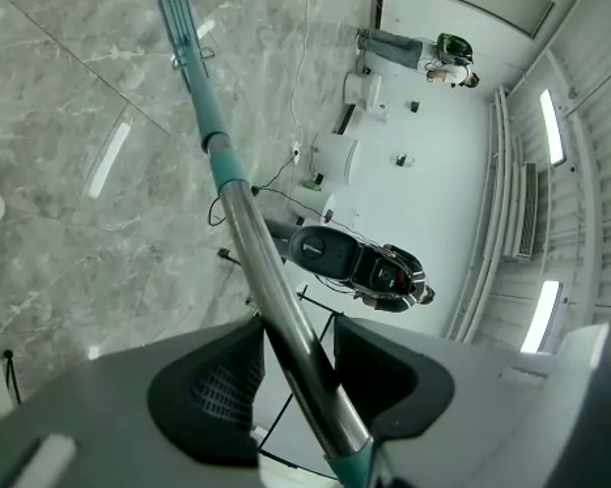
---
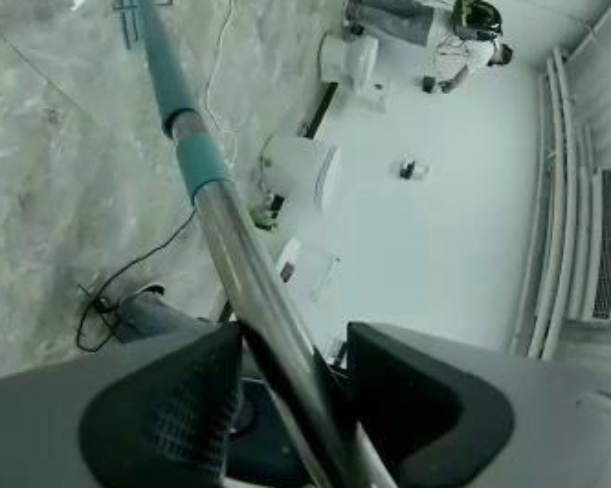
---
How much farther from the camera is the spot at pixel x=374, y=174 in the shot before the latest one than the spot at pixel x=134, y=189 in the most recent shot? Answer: 1.86 m
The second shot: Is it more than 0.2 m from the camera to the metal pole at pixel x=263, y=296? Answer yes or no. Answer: No
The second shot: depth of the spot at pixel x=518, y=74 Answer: 2.60 m
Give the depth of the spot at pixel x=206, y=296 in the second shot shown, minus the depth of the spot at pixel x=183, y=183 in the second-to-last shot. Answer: 1.14 m
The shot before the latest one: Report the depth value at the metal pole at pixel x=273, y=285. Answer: 0.11 m
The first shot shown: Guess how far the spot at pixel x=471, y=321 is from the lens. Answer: 2.11 m
